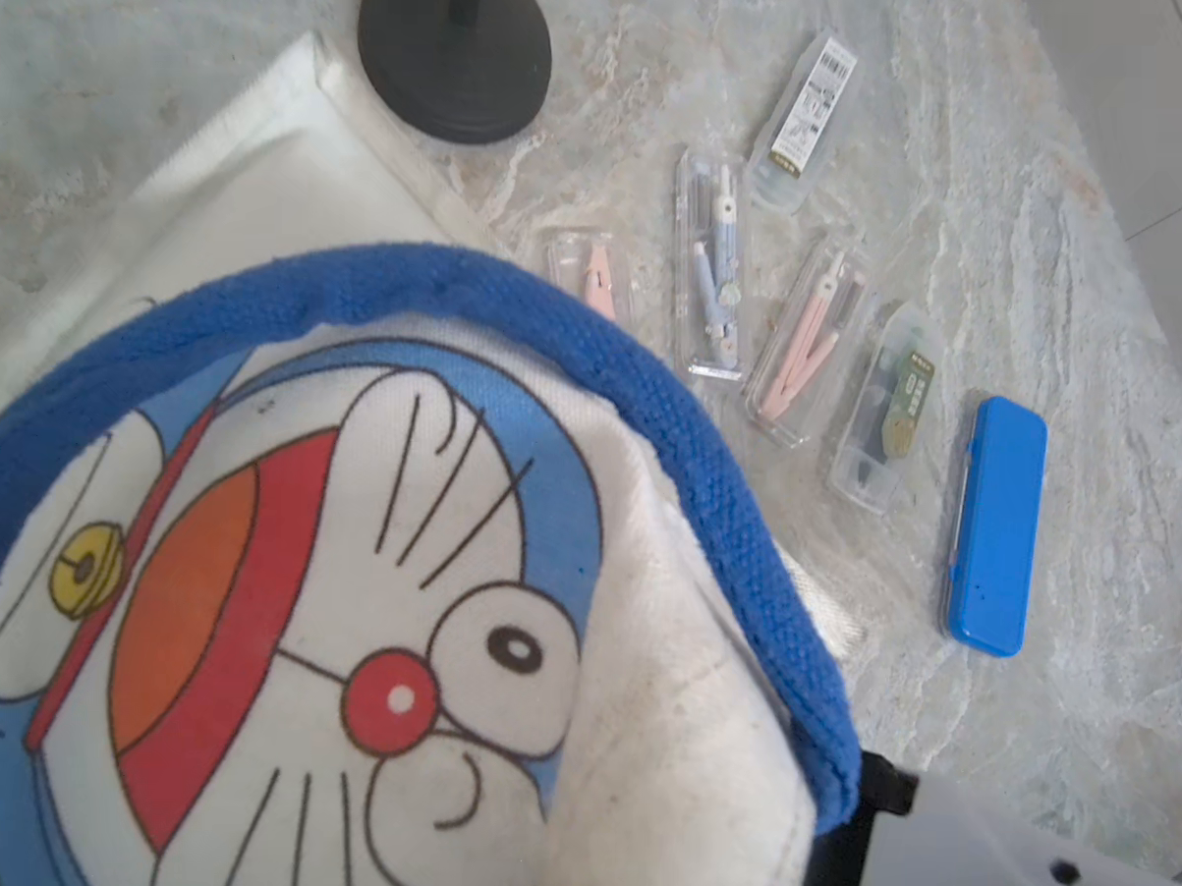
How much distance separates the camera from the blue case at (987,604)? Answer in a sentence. The camera sees the blue case at (987,604) at a depth of 0.405 meters.
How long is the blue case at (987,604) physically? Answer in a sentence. Taking its longest dimension, the blue case at (987,604) measures about 0.157 meters.
